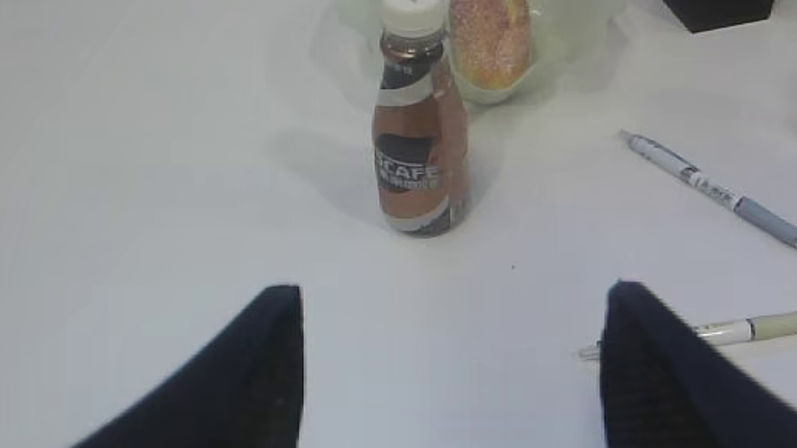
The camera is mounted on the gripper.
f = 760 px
Question: How deep is the coffee bottle relative to the fingertips, in the gripper's pointing direction?
Answer: Around 29.2 centimetres forward.

Question: Does the hand's line of travel pass the coffee bottle at a distance of 3 centimetres or less? (Y/N)
Answer: N

